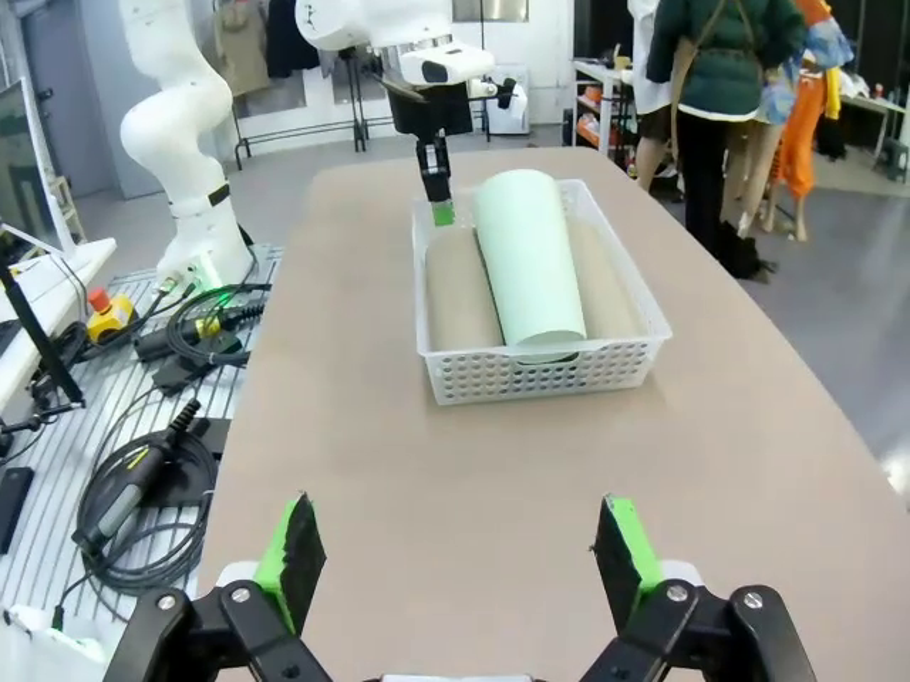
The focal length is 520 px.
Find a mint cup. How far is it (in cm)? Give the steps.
Position in the image: (529, 256)
Endpoints: (485, 266), (570, 250)
Size in the image = sqrt((570 - 485)^2 + (266 - 250)^2) = 86 px
Real size: about 7.6 cm
Depth = focal length * real size / size in the image = 520 * 7.6 / 86 = 46.0 cm
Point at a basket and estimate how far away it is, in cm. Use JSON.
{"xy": [542, 374], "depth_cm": 43.0}
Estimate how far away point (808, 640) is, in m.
0.26
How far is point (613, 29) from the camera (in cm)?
328.7
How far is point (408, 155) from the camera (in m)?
3.34
